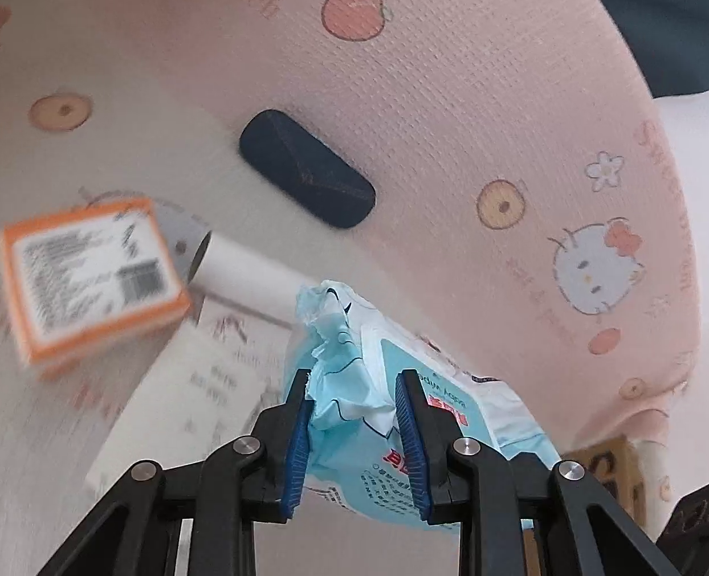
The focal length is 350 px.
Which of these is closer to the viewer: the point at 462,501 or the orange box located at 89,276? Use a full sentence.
Of the point at 462,501 and the orange box located at 89,276, nearest the camera position is the point at 462,501.
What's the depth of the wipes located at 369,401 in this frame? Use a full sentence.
The camera's distance to the wipes located at 369,401 comes out to 3.8 inches.
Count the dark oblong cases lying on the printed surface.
One case
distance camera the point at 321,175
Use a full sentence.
Relative to the camera, the point at 321,175 sits at a depth of 13.1 inches.
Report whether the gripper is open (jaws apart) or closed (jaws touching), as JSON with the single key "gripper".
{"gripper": "open"}
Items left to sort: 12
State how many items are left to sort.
12 items
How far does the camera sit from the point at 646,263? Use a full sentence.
The z-distance from the camera to the point at 646,263 is 15.7 inches.
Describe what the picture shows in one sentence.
A black gripper with blue pads has its jaws around a crinkled light blue and white plastic package, with an orange and white box, a white roll and a dark oblong case nearby on a pale pink, cartoon-printed surface.
